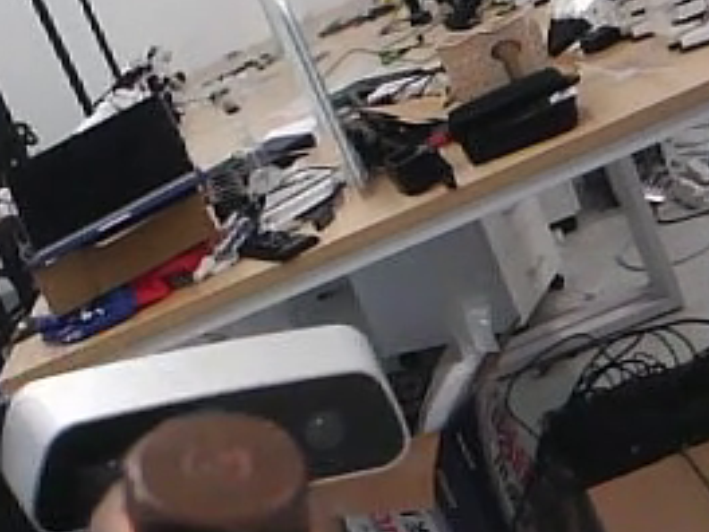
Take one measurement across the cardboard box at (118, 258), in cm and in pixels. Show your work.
Physical size ≈ 27.7 cm
Edges: (45, 294), (210, 215)
Size in the image = √((210 - 45)² + (294 - 215)²) = 183 px
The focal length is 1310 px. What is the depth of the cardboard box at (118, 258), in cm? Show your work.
Depth = focal length × physical size / size in the image = 1310 × 27.7 / 183 = 198.3 cm
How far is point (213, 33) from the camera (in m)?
4.778
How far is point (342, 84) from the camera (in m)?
3.220
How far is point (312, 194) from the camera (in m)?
2.083
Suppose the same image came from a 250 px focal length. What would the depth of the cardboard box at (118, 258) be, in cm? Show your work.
Depth = focal length × physical size / size in the image = 250 × 27.7 / 183 = 37.8 cm
